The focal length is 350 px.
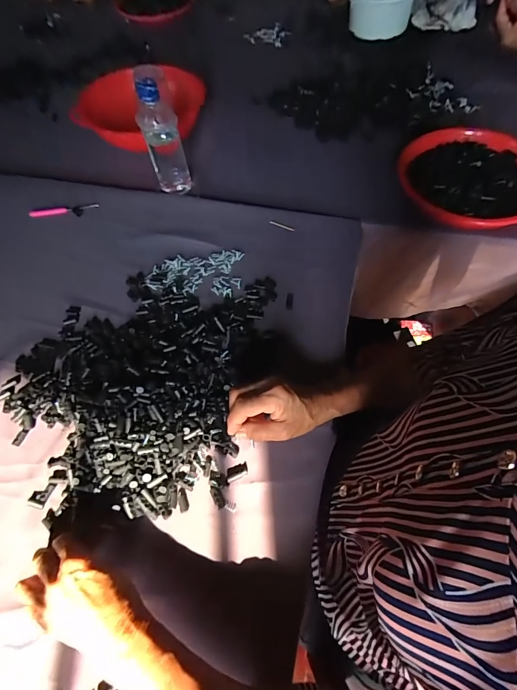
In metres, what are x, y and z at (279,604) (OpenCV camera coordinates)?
(0.022, 0.267, 0.335)

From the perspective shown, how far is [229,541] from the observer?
0.364 m

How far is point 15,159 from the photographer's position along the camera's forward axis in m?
0.849

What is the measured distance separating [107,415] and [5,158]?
30.68 inches

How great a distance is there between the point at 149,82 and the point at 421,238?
49.3 cm

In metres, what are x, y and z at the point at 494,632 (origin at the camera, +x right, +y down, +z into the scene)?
(0.114, 0.139, 0.153)

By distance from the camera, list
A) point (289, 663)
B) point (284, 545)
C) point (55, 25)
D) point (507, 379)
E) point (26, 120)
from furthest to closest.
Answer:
point (55, 25)
point (26, 120)
point (284, 545)
point (289, 663)
point (507, 379)

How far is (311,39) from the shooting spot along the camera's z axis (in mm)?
971

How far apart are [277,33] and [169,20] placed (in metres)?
0.290

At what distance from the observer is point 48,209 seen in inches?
25.35

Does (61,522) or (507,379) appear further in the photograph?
(61,522)

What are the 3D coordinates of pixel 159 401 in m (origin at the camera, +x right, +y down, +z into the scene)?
(-0.120, 0.071, 0.422)

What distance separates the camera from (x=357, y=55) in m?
0.917

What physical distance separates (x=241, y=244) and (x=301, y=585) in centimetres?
48.7

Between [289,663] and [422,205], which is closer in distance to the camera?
[289,663]

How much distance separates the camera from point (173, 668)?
0.872ft

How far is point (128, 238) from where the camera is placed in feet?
1.984

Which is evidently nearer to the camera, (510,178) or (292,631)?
(292,631)

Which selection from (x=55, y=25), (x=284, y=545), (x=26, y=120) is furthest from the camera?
(x=55, y=25)

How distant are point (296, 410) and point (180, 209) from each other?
17.42 inches

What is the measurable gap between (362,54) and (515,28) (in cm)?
37.6

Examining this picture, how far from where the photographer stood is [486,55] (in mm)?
859

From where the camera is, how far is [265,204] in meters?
0.634
